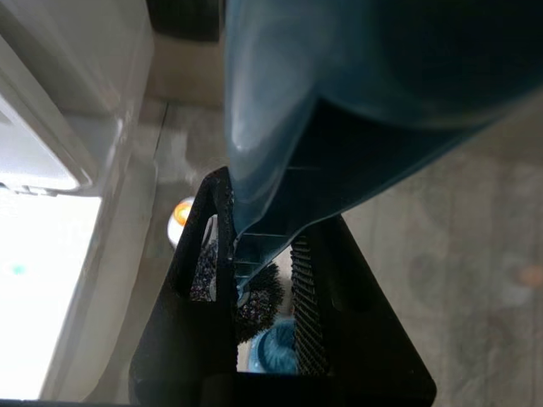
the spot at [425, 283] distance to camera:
786 millimeters.
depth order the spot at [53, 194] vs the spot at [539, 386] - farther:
The spot at [539, 386].
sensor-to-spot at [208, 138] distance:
860 millimeters.
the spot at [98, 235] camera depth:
394 millimeters.
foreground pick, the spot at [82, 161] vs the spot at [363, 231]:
The spot at [82, 161].
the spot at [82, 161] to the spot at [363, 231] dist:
587 millimeters.
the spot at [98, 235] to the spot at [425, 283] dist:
612 millimeters.
